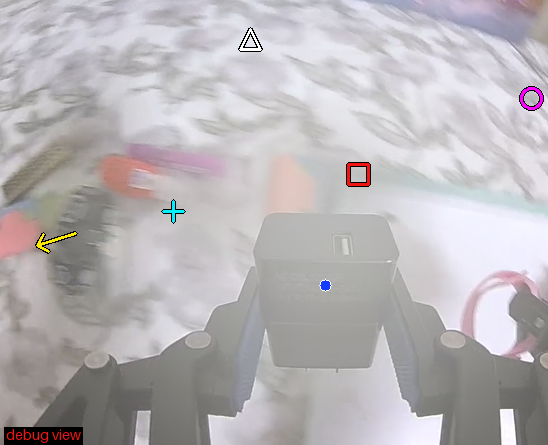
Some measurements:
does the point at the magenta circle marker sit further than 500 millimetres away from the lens no
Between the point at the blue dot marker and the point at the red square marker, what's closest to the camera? point at the blue dot marker
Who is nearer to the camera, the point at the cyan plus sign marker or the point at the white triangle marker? point at the cyan plus sign marker
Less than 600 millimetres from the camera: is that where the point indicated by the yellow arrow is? yes
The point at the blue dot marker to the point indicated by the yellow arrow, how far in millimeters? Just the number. 253
